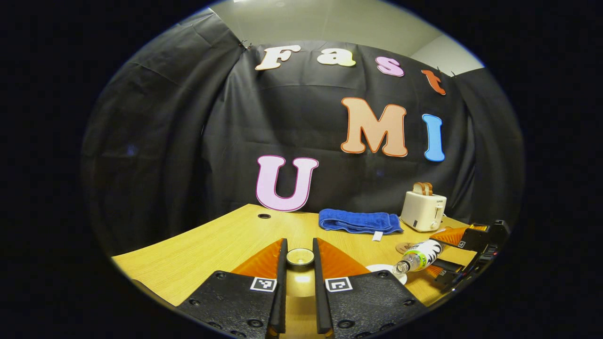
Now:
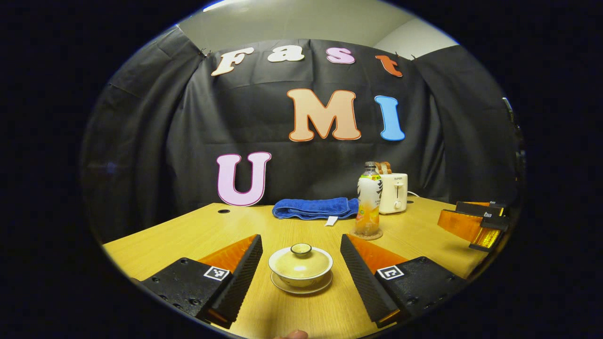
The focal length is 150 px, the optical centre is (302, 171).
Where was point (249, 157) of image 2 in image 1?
[295, 162]
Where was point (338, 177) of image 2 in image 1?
[380, 192]
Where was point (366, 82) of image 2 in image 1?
[415, 98]
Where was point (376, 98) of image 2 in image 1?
[423, 116]
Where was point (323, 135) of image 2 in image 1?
[374, 149]
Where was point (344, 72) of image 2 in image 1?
[394, 84]
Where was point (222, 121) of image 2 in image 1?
[268, 120]
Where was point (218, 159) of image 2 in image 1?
[260, 159]
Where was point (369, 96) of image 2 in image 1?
[417, 114]
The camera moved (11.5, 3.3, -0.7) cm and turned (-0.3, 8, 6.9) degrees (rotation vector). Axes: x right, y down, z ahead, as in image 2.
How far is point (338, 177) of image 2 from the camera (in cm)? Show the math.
Same point in image 1: (380, 192)
Lens distortion: too large to triangulate
Depth: about 65.0 cm
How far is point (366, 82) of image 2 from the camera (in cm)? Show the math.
Same point in image 1: (415, 98)
Lens distortion: too large to triangulate
Depth: about 60.8 cm
